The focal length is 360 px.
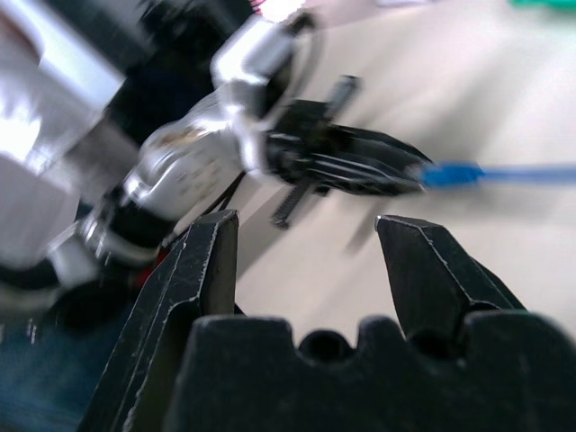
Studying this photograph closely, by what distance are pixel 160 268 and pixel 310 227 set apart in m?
0.234

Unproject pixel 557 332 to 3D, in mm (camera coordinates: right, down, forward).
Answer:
(46, 19, 59)

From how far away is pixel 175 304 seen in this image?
0.202 ft

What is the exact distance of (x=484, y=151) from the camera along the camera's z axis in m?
0.232

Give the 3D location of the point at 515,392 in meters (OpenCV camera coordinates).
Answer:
(0.032, 0.025, 0.049)

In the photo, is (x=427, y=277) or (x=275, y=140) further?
(x=275, y=140)

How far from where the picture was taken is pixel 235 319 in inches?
2.38

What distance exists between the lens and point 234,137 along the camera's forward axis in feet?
0.869

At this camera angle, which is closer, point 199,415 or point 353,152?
point 199,415

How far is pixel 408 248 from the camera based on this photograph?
8.7 cm

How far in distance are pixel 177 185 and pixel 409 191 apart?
167 millimetres

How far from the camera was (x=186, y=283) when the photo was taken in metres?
0.065

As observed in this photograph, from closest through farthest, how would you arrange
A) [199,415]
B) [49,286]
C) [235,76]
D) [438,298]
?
[199,415] < [438,298] < [235,76] < [49,286]

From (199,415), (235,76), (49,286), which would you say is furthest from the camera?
(49,286)

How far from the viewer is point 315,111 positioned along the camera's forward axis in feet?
0.774

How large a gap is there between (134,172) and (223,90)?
0.102 m

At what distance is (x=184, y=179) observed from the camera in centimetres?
27.1

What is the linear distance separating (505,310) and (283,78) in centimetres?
20.5

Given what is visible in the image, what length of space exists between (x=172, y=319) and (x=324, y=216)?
0.243m

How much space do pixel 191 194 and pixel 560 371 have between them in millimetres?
261

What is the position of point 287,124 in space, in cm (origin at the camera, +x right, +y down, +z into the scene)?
(0.3, -6.0, 23.6)

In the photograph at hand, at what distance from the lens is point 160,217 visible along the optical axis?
28.7 cm

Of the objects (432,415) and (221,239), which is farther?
(221,239)
